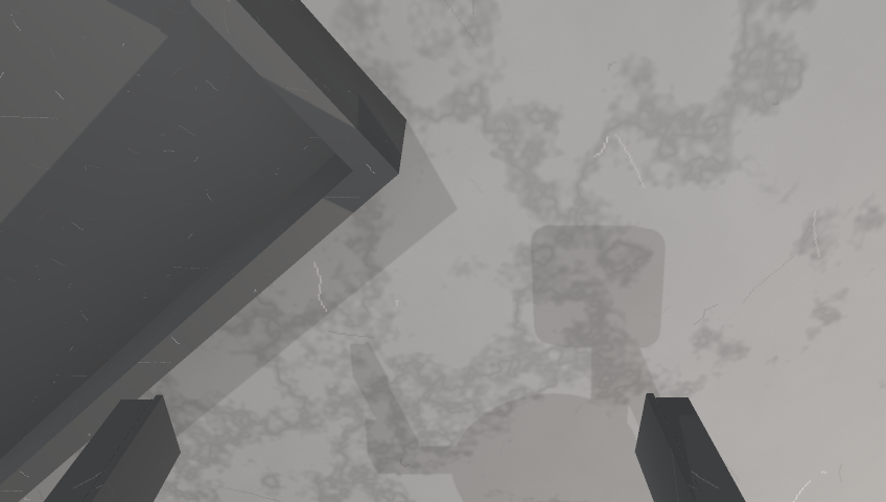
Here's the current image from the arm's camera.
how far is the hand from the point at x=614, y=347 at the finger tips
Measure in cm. approx. 14.7 cm
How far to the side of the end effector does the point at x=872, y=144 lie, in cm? 16.3 cm right
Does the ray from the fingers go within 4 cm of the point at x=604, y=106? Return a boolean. false
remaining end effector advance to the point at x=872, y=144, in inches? approx. 4.4 in
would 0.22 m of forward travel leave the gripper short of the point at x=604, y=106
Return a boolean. false
